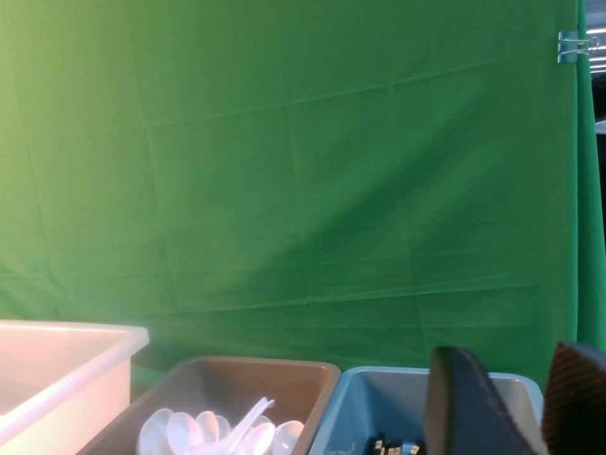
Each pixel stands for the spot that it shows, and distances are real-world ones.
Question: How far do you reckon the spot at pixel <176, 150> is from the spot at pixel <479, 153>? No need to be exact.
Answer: 15 in

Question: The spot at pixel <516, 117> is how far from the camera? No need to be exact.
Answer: 25 in

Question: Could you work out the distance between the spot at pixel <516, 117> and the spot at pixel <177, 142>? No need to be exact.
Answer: 16 in

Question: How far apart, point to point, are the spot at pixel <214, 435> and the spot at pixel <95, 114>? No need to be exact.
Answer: 17 in

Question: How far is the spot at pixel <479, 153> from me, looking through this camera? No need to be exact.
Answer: 26 in

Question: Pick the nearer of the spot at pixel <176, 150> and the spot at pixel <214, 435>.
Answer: the spot at pixel <214, 435>

